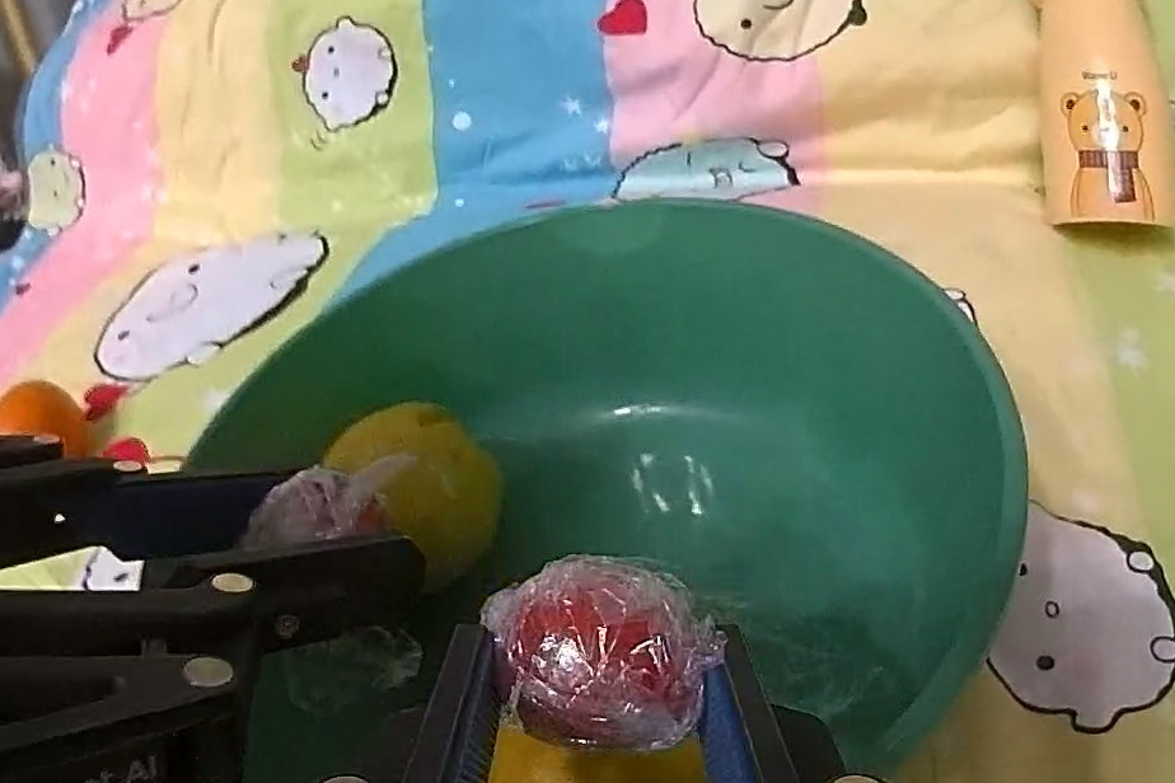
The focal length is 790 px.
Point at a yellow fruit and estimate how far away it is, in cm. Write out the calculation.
Location: (443, 497)
Edge pixels: (370, 416), (483, 553)
Apparent size = √((483 − 370)² + (553 − 416)²) = 178 px
Actual size ≈ 5.2 cm
Depth = focal length × actual size ÷ apparent size = 790 × 5.2 ÷ 178 = 23.1 cm
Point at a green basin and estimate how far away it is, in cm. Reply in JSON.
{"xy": [745, 399], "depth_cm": 24.9}
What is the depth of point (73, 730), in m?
0.07
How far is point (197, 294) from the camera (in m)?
0.44
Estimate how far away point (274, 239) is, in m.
0.48
